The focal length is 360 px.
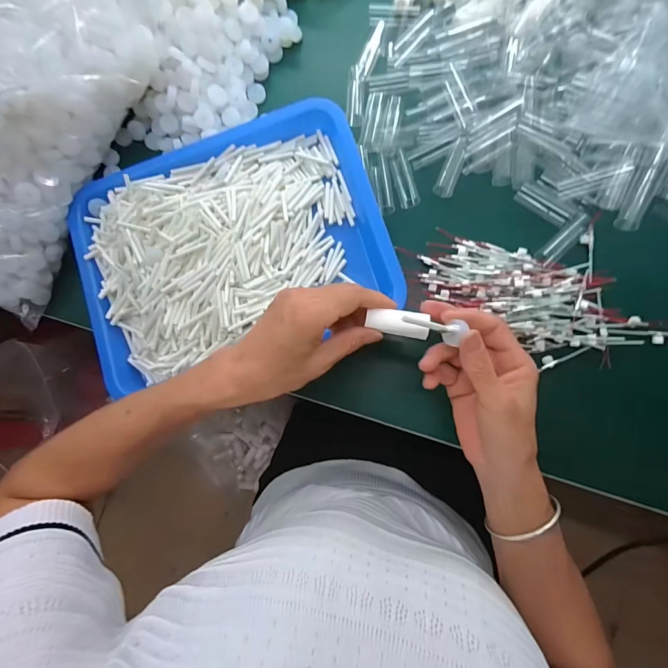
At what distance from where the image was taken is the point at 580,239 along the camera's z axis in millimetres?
370

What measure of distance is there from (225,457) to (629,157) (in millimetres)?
975

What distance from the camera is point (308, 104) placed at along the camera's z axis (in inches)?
15.40

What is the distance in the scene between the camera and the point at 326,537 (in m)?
0.284

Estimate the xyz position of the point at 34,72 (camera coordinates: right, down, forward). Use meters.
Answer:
(-0.282, -0.247, 0.339)

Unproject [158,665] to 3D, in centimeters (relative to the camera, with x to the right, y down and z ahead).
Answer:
(-9.8, 18.5, 20.1)

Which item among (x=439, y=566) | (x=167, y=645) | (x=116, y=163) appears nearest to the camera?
(x=167, y=645)

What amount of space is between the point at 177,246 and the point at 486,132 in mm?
341

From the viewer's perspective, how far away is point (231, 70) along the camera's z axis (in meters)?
0.410

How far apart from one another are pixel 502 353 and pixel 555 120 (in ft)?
0.852

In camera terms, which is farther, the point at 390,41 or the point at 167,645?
the point at 390,41

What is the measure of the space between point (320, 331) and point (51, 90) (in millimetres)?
365

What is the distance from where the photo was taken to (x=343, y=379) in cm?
41.5

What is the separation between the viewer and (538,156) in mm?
367

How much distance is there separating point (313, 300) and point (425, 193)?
226 millimetres

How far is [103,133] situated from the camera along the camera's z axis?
39.7 centimetres

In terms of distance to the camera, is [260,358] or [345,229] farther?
[345,229]

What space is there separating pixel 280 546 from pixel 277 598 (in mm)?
43

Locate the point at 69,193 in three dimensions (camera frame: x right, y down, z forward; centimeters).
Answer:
(-29.5, -15.7, 40.2)

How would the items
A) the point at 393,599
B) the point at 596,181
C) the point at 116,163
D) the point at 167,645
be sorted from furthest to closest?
the point at 116,163 → the point at 596,181 → the point at 393,599 → the point at 167,645

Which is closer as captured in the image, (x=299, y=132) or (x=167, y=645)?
(x=167, y=645)

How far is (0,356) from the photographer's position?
688 mm

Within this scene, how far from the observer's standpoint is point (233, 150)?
402 millimetres
